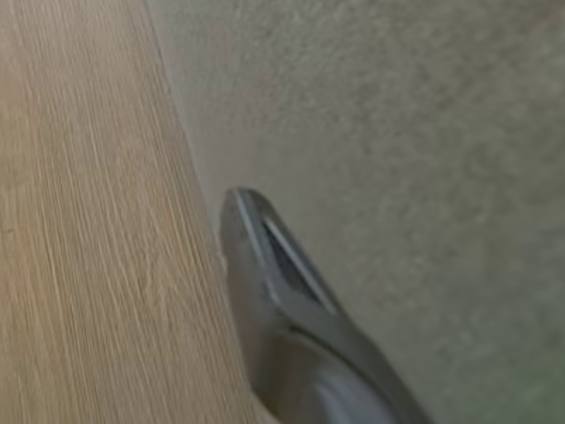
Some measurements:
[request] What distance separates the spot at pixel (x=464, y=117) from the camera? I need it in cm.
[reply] That's 10.7 cm.
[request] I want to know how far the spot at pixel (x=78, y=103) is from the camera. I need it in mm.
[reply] 463 mm, roughly.
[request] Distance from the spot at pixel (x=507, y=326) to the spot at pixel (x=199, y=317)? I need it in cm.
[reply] Just about 31.8 cm.
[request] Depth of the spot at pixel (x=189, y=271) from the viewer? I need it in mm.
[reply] 423 mm.
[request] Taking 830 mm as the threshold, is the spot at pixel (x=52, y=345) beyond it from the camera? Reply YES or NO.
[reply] NO
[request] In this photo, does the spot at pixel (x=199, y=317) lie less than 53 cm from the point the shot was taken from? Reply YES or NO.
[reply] YES
